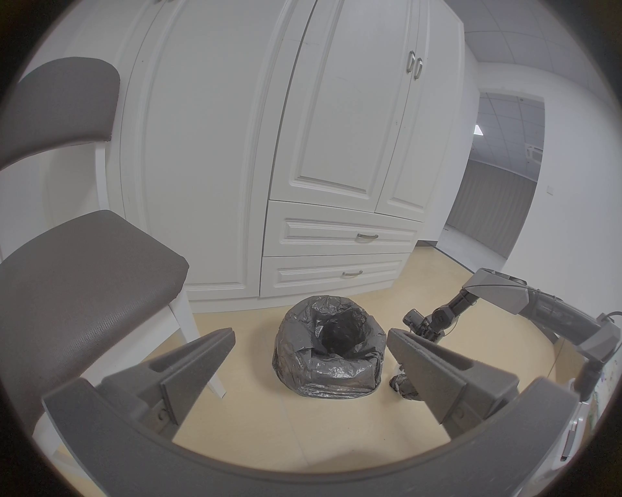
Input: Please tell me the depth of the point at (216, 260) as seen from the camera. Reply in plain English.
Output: The distance from the camera to the point at (216, 260) is 46.6 cm.
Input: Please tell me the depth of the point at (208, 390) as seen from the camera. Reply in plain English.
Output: The distance from the camera to the point at (208, 390) is 33.7 cm.
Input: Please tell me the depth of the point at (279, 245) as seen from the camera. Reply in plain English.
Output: The distance from the camera to the point at (279, 245) is 52.5 cm.
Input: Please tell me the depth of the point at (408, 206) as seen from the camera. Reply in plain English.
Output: The distance from the camera to the point at (408, 206) is 67.3 cm.
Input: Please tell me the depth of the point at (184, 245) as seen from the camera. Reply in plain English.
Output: The distance from the camera to the point at (184, 245) is 40.3 cm.
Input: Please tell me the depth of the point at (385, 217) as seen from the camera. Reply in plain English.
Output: The distance from the camera to the point at (385, 217) is 64.5 cm.
